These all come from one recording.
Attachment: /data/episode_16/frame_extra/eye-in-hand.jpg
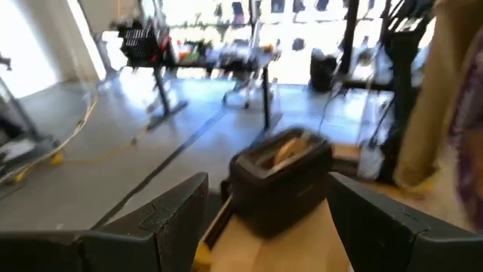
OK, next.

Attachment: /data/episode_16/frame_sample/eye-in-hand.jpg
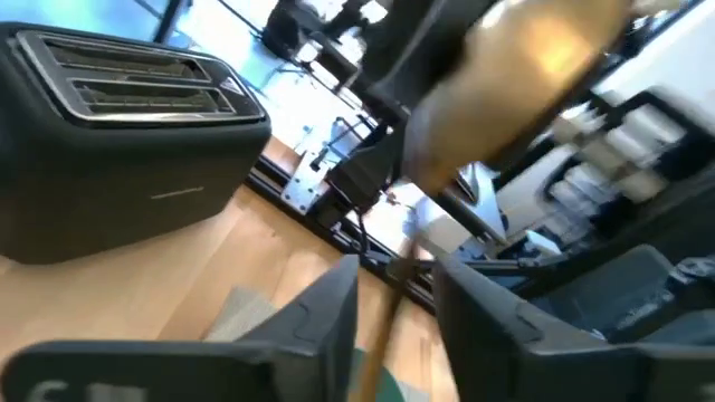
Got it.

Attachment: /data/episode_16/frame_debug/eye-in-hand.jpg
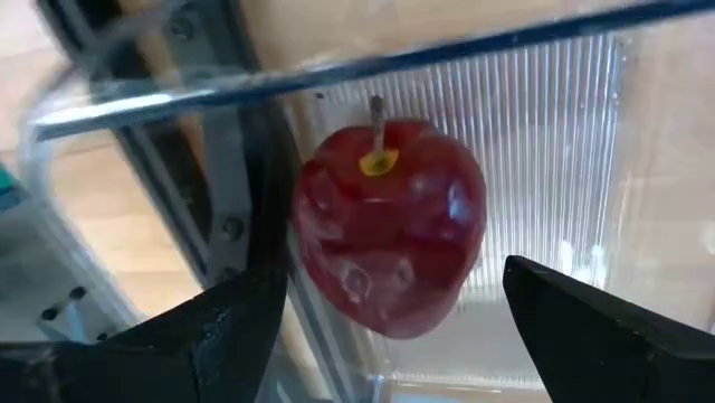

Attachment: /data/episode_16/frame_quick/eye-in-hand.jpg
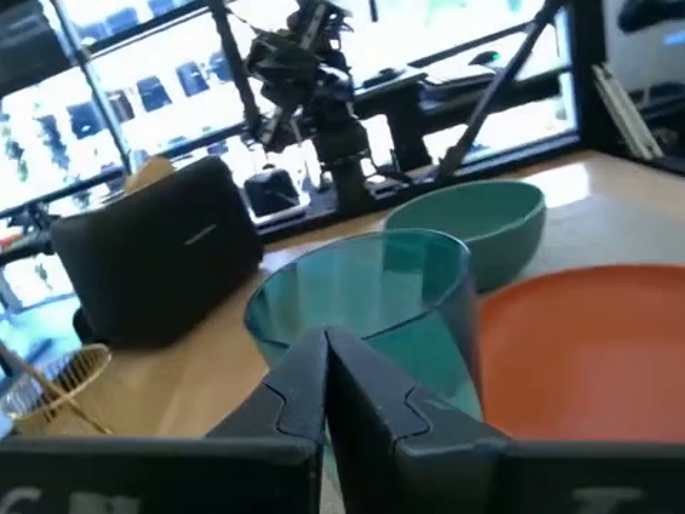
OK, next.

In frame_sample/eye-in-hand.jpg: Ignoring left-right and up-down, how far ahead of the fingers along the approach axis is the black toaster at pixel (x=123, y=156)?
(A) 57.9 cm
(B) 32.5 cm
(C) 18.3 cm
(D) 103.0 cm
(C) 18.3 cm
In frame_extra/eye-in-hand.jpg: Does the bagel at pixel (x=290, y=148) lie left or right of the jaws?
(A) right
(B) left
(A) right
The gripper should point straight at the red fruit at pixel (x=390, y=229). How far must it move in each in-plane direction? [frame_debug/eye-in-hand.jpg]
Left by 0.1 cm / up by 1.0 cm
